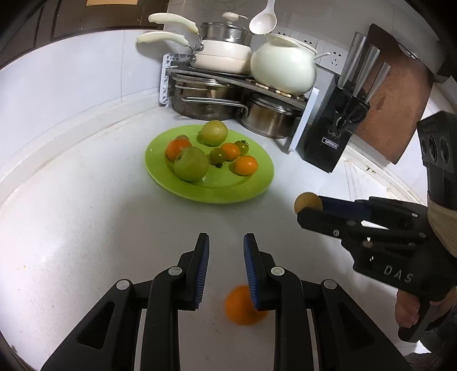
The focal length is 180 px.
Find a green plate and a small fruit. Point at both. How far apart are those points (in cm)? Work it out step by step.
Green plate: pixel (221, 186), depth ≈ 26.0 cm
Small fruit: pixel (175, 146), depth ≈ 25.6 cm
Gap across the image ≈ 9.5 cm
Depth gap = 26.0 − 25.6 = 0.4 cm
Straight-line distance = √(gap across the image² + depth gap²) = √(9.5² + 0.4²) = 9.5 cm
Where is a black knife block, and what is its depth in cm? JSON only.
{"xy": [326, 139], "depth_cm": 34.0}
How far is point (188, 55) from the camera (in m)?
0.40
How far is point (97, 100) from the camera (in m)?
0.28
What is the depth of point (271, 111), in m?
0.38
